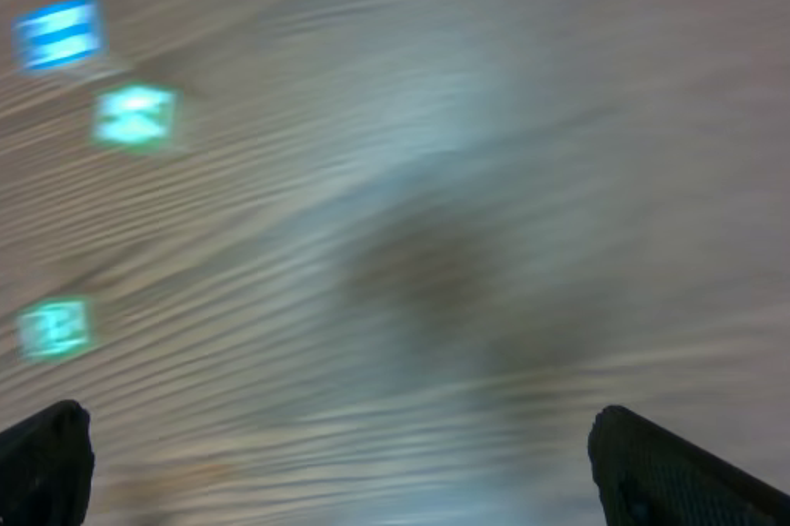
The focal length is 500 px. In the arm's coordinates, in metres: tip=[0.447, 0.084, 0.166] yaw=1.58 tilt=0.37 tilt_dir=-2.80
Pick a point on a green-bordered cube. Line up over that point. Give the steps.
Green-bordered cube: pixel (56, 320)
Going straight down, the gripper lands at: (393, 286)
Gap right in the image ≈ -0.177 m
Gap up in the image ≈ -0.018 m
Image right, in the arm's axes = (cos(yaw), sin(yaw)) = (cos(1.58), sin(1.58)) = (-0.009, 1.000)
Image up, in the arm's axes = (-sin(yaw), cos(yaw)) = (-1.000, -0.009)
Move = gap right × image right + gap up × image up = -0.177 × (-0.009, 1.000) + (-0.018) × (-1.000, -0.009) = (0.020, -0.177) m
New position = tip + move = (0.447, 0.084) + (0.020, -0.177) = (0.467, -0.093) m
Length of the move = √(0.020² + (-0.177)²) = 0.178 m
Lined up before the move (within 0.02 m)? 0.178 ≥ 0.02, so no
